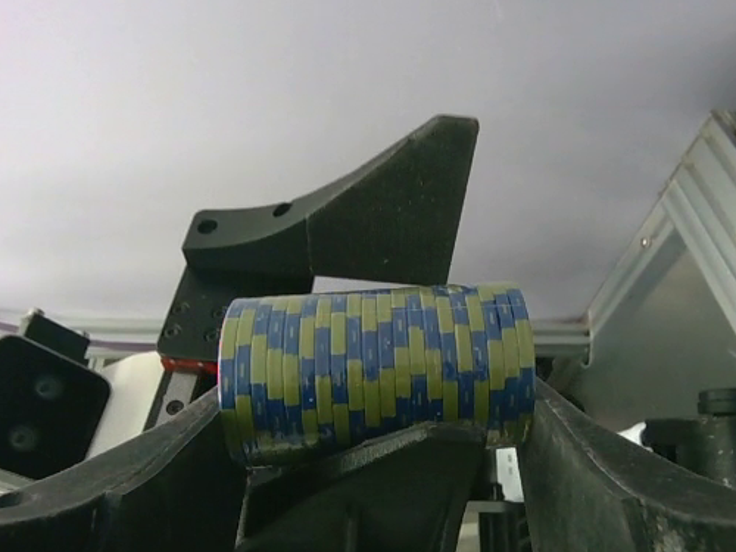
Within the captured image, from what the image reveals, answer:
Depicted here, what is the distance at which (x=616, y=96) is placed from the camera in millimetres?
446

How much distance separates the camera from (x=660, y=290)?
0.54m

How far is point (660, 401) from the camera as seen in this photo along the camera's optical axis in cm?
53.5

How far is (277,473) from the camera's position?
0.13 metres

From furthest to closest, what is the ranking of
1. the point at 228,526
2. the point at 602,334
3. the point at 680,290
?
the point at 602,334 > the point at 680,290 > the point at 228,526

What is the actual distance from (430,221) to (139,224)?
425mm

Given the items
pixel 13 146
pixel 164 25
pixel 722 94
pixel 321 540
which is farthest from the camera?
pixel 13 146

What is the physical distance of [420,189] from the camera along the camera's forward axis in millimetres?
183

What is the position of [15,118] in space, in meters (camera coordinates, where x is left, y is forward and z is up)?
(0.265, 0.460, 0.118)

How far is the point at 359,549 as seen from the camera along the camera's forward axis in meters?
0.14

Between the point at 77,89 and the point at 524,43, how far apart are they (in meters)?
0.32

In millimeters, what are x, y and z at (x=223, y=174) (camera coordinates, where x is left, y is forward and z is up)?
(121, 503, 85)

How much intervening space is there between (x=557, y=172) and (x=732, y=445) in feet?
0.95

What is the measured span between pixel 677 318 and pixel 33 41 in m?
0.56

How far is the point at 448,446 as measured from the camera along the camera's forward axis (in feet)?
0.34

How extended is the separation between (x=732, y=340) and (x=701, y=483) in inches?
17.76

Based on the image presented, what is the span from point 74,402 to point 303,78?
0.30 m

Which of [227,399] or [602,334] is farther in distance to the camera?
[602,334]

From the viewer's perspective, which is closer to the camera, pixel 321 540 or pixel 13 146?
pixel 321 540

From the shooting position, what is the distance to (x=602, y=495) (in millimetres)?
73

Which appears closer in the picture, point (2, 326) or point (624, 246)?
point (624, 246)

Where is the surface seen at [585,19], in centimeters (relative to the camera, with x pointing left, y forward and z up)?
(-15.1, 39.8, 17.8)

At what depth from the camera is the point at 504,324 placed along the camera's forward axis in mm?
120
